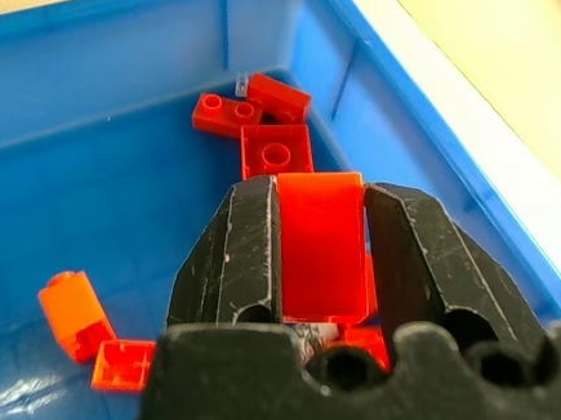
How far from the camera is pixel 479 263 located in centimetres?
7.2

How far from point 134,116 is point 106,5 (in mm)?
57

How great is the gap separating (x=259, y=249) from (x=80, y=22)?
6.39 inches

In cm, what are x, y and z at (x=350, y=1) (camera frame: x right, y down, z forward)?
(2.9, -8.5, 20.2)

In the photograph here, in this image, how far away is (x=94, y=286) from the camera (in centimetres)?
19.8

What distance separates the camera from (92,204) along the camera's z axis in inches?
8.48

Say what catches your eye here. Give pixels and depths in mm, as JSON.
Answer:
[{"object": "orange brick", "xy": [320, 244], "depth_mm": 119}]

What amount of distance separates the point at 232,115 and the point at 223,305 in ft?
0.586

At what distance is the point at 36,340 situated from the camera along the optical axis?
7.33 inches

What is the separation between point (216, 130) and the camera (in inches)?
9.26

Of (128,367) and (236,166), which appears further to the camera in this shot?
(236,166)

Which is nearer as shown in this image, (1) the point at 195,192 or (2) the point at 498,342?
(2) the point at 498,342

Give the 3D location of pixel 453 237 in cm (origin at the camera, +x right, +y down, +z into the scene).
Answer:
(2.6, 0.4, 7.7)

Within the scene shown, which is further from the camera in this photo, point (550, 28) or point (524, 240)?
point (550, 28)

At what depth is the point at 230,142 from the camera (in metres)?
0.238

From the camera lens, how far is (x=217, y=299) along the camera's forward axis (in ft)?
0.219

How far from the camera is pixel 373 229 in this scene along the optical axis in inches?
4.18

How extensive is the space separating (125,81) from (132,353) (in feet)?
0.395
